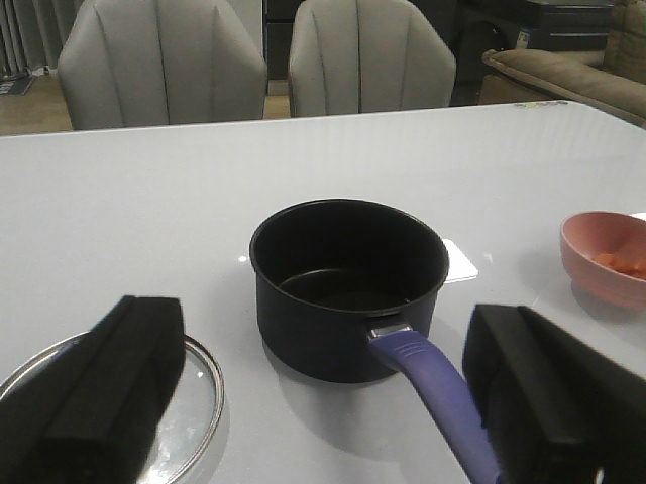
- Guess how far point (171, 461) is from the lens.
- Somewhere near 345 millimetres.
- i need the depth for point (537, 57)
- Point (537, 57) sits about 1712 millimetres away.
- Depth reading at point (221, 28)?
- It's roughly 1233 millimetres from the lens.
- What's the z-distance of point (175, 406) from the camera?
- Close to 382 millimetres.
